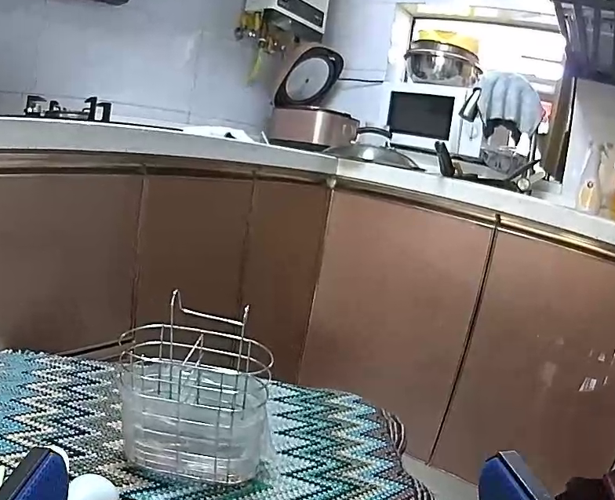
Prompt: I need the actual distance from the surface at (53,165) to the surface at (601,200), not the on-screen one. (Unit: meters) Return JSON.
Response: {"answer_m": 1.44}

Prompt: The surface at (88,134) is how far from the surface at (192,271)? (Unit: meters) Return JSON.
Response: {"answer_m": 0.36}

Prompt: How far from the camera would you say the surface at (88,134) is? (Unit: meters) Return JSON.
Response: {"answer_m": 0.67}

